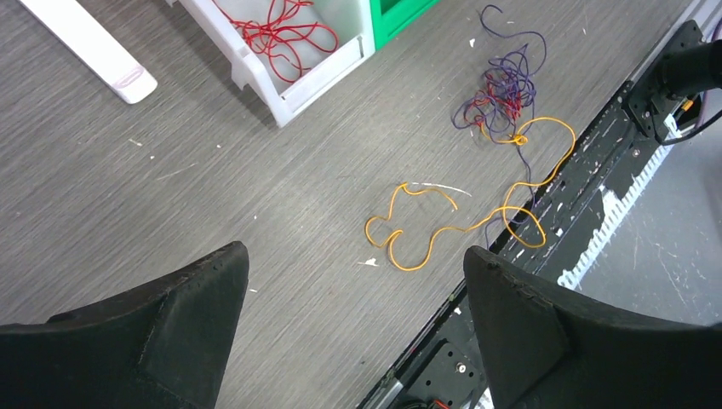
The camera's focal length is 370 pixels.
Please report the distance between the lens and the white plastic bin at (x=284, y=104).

31.3 centimeters

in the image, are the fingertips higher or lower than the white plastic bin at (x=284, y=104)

lower

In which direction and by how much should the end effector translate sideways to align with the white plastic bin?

left by 6.2 centimeters

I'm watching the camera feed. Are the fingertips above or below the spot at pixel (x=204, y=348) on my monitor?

above

